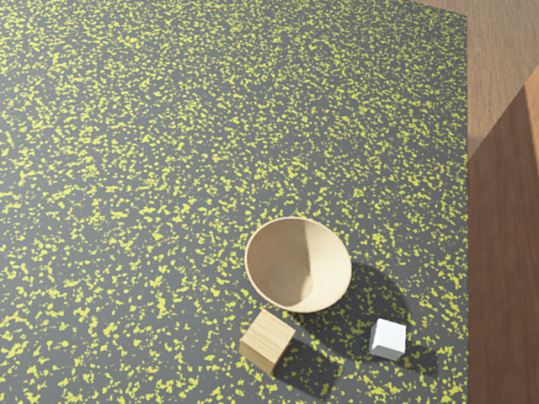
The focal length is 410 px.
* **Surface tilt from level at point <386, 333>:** 0°
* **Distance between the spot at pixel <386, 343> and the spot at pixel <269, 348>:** 148 millimetres
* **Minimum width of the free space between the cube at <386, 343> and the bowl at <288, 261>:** 60 millimetres
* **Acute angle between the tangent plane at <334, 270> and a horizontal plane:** 58°
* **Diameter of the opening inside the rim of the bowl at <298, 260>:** 134 millimetres
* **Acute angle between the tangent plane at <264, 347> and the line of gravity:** 90°
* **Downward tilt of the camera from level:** 51°
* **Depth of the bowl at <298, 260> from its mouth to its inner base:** 57 millimetres
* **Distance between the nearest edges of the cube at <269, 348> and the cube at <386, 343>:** 104 millimetres
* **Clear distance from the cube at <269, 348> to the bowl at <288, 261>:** 10 millimetres
